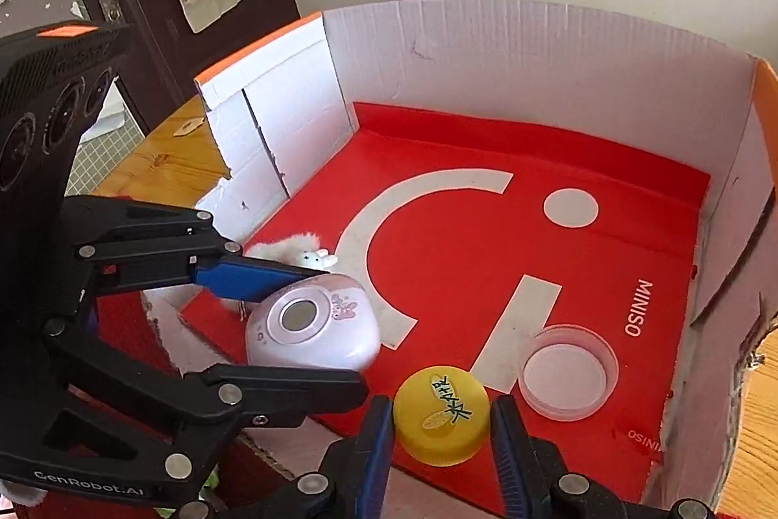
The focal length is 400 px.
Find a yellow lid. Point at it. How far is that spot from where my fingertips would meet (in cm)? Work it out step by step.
Where the fingertips would meet: pixel (442, 416), depth ≈ 12.9 cm
Yellow lid: pixel (440, 423), depth ≈ 11.3 cm
Forward = object depth − fingertip depth = 11.3 − 12.9 = -1.6 cm
Right of the fingertips ≈ -0.1 cm
Down from the fingertips ≈ -0.2 cm
Straight-line distance = √(forward² + right² + down²) = √((-1.6)² + (-0.1)² + (-0.2)²) = 1.6 cm
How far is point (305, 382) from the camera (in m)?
0.117
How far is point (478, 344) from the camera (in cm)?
17.8
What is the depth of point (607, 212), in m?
0.211
